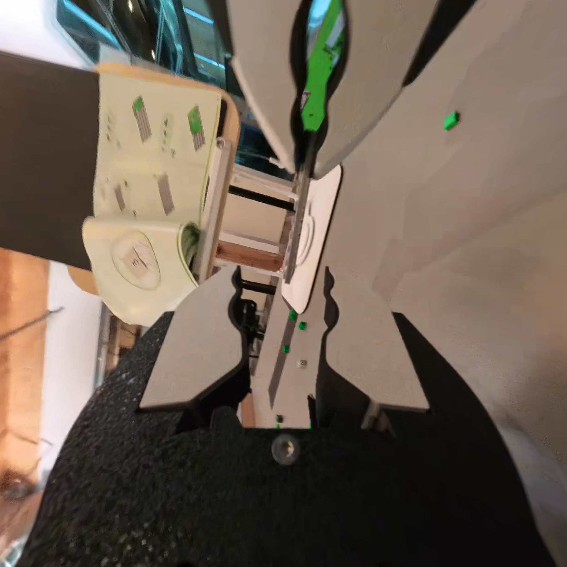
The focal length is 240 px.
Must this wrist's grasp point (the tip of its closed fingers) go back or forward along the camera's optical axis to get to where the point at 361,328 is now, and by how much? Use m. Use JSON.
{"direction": "back", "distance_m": 0.059}

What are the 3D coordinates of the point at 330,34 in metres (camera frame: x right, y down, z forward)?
(0.054, -0.291, 0.278)

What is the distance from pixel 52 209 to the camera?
0.370m

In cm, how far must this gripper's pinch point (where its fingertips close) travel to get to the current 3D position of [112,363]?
519.7

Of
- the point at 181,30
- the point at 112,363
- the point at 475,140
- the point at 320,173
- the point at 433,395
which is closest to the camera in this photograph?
the point at 433,395

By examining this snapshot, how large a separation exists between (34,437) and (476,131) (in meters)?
5.924

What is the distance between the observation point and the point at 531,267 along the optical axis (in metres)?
0.106

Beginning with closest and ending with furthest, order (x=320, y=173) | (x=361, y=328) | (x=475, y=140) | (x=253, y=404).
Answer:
(x=361, y=328)
(x=320, y=173)
(x=475, y=140)
(x=253, y=404)

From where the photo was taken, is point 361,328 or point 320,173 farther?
point 320,173

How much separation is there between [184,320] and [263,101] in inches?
3.66

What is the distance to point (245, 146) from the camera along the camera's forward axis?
140.77 inches

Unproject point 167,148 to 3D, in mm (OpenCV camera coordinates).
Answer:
(-165, -192, 339)

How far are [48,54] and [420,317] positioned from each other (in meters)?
3.701

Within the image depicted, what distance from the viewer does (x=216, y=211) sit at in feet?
1.132

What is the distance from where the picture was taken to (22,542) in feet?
10.843

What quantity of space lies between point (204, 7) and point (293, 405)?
6986 millimetres

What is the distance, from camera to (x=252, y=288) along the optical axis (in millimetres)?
2011

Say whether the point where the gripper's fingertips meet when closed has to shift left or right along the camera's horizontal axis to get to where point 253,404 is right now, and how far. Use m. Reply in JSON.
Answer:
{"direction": "left", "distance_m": 0.071}

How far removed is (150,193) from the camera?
1.142 ft

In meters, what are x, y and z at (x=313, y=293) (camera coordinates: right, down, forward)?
(0.044, 0.014, 0.342)

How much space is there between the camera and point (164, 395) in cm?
6.3

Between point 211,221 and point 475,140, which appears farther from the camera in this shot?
point 211,221

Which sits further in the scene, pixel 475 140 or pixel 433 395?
pixel 475 140

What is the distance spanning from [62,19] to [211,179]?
377.2 cm

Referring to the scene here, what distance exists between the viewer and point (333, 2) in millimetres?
249

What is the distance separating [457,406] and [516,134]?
0.479 ft

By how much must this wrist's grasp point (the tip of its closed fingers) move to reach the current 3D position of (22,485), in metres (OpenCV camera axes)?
(-4.239, 3.287, 3.725)
